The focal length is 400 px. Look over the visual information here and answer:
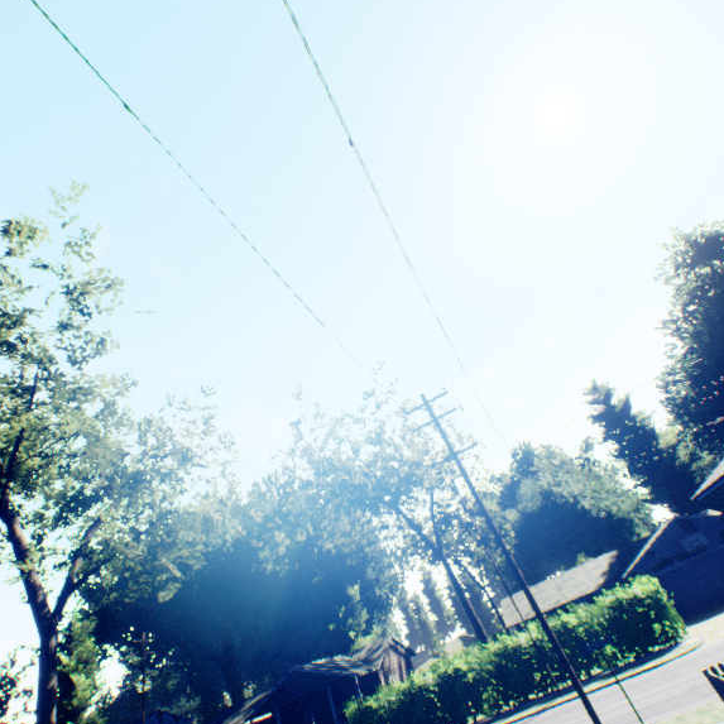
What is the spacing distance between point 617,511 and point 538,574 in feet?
67.2

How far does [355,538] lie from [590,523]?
37.6m

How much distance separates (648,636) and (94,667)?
4956 centimetres

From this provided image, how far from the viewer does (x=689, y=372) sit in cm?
4673

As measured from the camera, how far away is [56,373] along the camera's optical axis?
1497 cm

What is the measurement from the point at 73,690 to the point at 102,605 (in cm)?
2081

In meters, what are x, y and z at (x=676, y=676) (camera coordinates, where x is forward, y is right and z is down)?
(15.77, 12.14, 12.23)

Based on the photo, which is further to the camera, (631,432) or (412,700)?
(631,432)

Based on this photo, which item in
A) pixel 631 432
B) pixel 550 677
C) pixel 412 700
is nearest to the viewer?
pixel 550 677

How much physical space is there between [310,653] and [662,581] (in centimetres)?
4749

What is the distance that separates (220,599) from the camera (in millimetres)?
54522

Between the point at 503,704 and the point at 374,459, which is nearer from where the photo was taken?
the point at 503,704

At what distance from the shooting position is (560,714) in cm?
1729

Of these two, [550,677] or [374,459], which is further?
[374,459]

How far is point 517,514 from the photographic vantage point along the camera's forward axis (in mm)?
72272

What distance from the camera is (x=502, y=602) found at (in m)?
40.7

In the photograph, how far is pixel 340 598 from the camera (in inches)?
2381

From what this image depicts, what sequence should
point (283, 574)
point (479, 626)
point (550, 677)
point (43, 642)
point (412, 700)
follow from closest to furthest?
point (43, 642) < point (550, 677) < point (412, 700) < point (479, 626) < point (283, 574)

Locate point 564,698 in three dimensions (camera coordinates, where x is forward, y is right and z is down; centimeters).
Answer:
(1937, 965, 1618)

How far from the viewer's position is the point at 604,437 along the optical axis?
52.3 metres

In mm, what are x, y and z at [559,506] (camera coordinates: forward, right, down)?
(61793, 29773, 22059)

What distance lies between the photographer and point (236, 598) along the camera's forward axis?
60.6 metres

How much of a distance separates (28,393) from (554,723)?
24365mm
